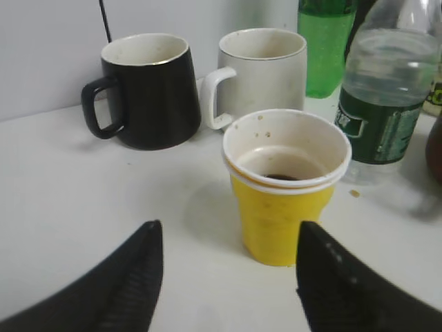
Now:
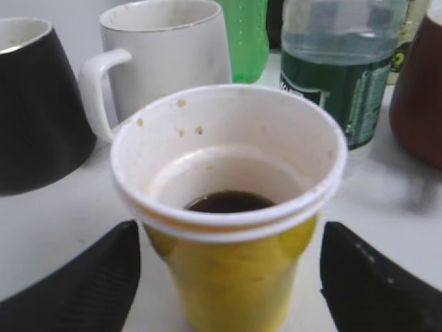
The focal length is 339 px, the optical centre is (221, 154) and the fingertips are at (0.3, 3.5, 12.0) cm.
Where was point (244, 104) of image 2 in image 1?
[297, 123]
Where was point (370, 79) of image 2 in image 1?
[399, 117]
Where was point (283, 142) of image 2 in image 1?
[319, 150]
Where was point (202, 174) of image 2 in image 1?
[265, 162]
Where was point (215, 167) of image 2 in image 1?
[274, 158]
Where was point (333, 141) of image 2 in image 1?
[345, 153]
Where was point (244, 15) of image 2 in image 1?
[326, 45]
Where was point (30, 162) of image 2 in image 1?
[159, 131]
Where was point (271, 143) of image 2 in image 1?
[311, 149]
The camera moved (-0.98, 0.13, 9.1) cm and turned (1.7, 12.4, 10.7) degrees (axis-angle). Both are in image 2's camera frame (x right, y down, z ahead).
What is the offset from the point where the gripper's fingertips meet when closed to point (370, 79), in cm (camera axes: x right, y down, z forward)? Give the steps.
In image 1: (399, 117)
Lens distortion: small
Without the rotation = (399, 117) rotated by (-1.7, -12.4, -10.7) degrees = (306, 106)
Disparity in x = 306 − 370 = -64 px
Pixels from centre = 306 − 221 = 85 px
Depth = (focal length × move right − pixels from centre × move ahead) / disparity = (339 × (-0.98) − 85 × 9.1) / (-64) = (-332.22 − 773.5) / (-64) = -1105.72 / (-64) = 17.3 cm
Right of the camera = (x − centre x) × depth / focal length = (370 − 221) × 17.3 / 339 = 7.6 cm
Down from the camera = (y − centre y) × depth / focal length = (79 − 154) × 17.3 / 339 = -3.8 cm
From the fingertips = (right, down, depth) − fingertips = (7.6, -3.8, 17.3) − (0.3, 3.5, 12.0) = (7.3, -7.3, 5.3) cm
Would the fingertips close on that exact spot? no
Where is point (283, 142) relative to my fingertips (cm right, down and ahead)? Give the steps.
In image 1: (319, 150)
Lens distortion: small
Without the rotation = (319, 150) rotated by (-1.7, -12.4, -10.7) degrees = (242, 149)
Disparity in x = 242 − 283 = -41 px
Pixels from centre = 242 − 221 = 21 px
Depth = (focal length × move right − pixels from centre × move ahead) / disparity = (339 × (-0.98) − 21 × 9.1) / (-41) = (-332.22 − 191.1) / (-41) = -523.32 / (-41) = 12.8 cm
Right of the camera = (x − centre x) × depth / focal length = (283 − 221) × 12.8 / 339 = 2.3 cm
Down from the camera = (y − centre y) × depth / focal length = (142 − 154) × 12.8 / 339 = -0.5 cm
From the fingertips = (right, down, depth) − fingertips = (2.3, -0.5, 12.8) − (0.3, 3.5, 12.0) = (2.0, -4.0, 0.8) cm
Would the fingertips close on that exact spot? no
